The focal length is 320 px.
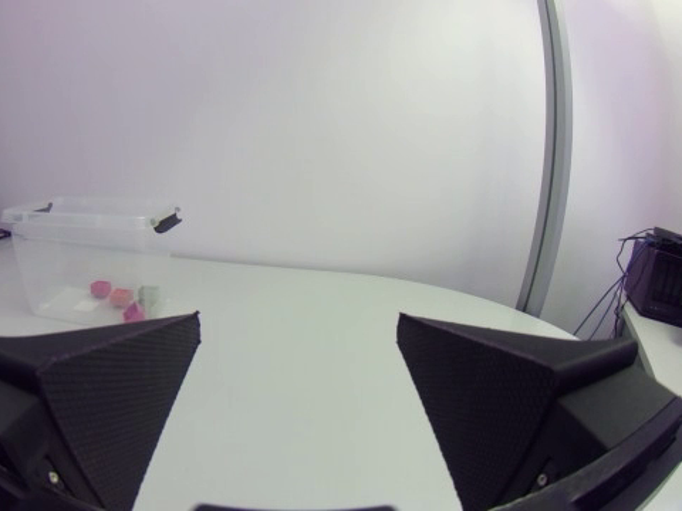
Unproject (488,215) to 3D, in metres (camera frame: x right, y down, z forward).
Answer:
(0.416, -0.108, 0.839)

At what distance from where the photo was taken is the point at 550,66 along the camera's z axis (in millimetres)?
519

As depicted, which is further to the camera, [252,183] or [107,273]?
[252,183]

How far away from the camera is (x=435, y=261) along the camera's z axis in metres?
0.86

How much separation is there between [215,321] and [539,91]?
3.408 feet

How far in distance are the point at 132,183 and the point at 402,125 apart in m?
0.70

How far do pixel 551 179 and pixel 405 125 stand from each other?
376mm

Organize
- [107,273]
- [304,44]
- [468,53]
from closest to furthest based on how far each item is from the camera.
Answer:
[107,273], [304,44], [468,53]

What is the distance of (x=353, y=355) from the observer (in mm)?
447

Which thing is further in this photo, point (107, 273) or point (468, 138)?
point (468, 138)

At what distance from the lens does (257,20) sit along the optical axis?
0.61 meters

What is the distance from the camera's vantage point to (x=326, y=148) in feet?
2.41

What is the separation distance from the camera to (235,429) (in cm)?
27.7

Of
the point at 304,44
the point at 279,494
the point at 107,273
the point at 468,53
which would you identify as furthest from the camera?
the point at 468,53

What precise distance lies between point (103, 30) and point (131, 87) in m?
0.23

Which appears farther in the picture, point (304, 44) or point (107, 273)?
point (304, 44)

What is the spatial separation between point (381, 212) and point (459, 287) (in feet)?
1.08

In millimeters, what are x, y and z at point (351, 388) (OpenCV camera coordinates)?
(16, 163, 373)

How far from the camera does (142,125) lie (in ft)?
2.14

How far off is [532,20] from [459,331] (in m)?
1.12

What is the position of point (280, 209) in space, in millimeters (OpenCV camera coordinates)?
(-145, -111, 764)

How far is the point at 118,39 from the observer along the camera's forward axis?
561mm

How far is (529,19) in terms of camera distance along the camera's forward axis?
677mm
